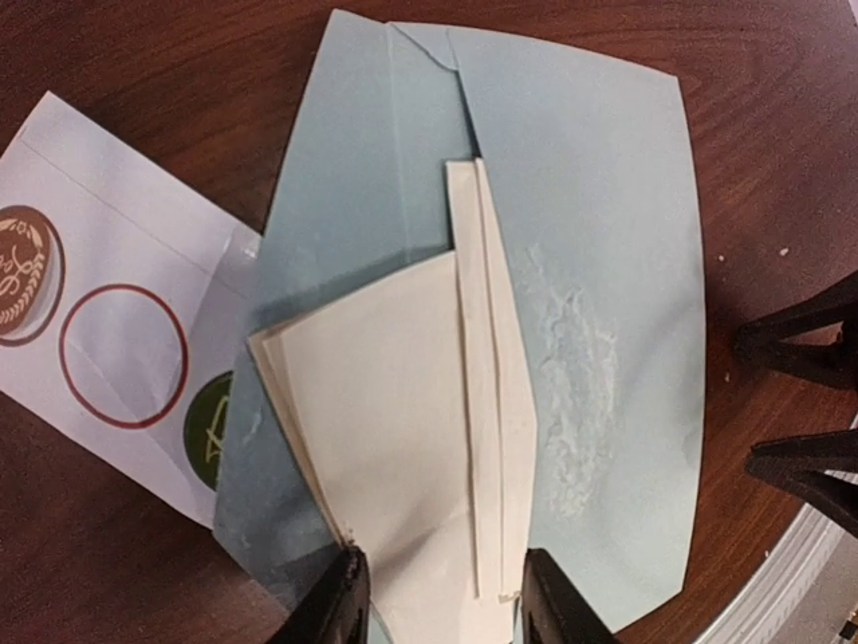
From the tips of the fingers, how far is it to the envelope at pixel (579, 133), in cm?
Answer: 12.4
From the tips of the fingers, how far is it to the green seal at pixel (207, 412), in cm?
Answer: 6.5
